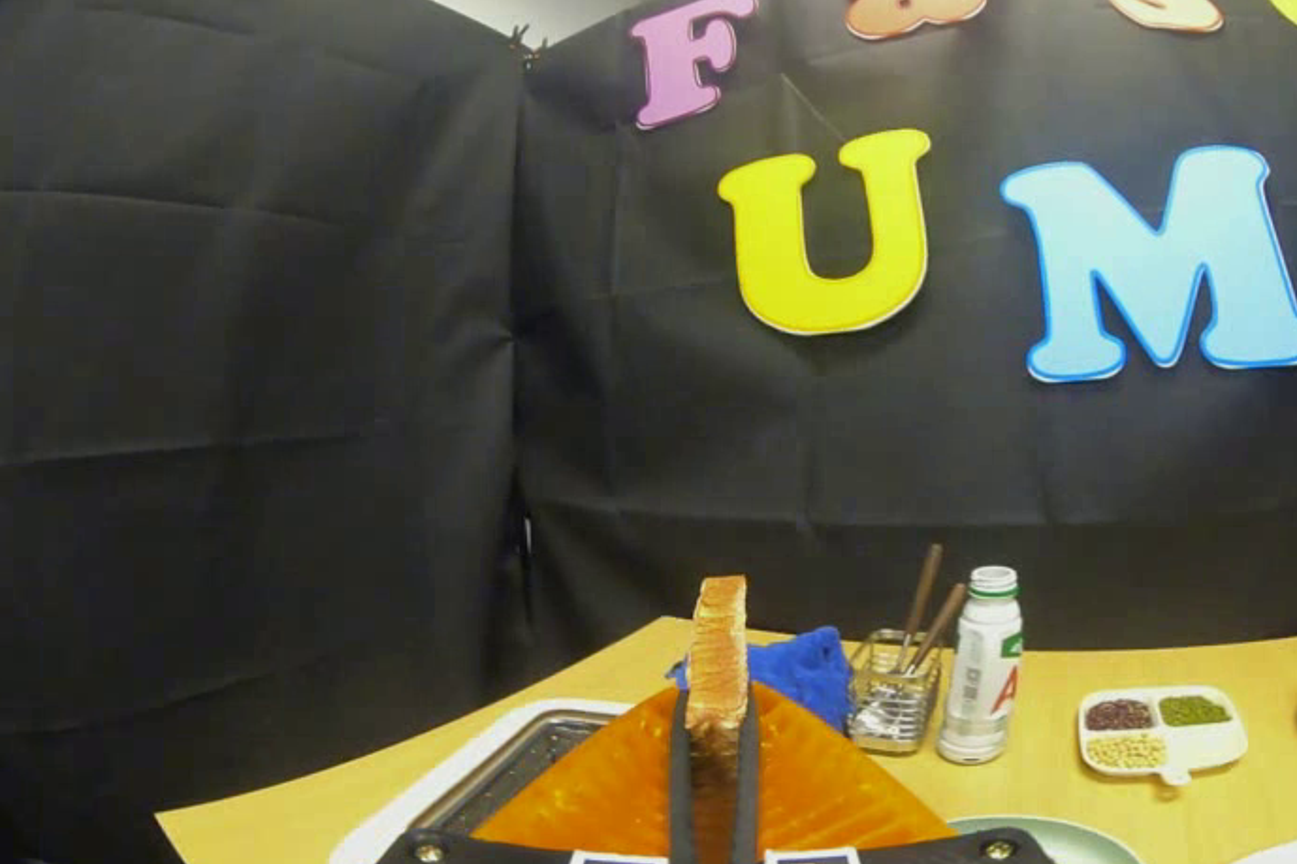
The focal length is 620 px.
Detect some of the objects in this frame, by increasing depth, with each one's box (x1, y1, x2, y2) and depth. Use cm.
- white bottle: [936, 567, 1024, 764]; 41.9 cm
- glass utensil holder: [847, 629, 939, 755]; 47.4 cm
- blue cloth: [666, 625, 851, 734]; 53.1 cm
- yellow letter u: [719, 128, 930, 335]; 81.5 cm

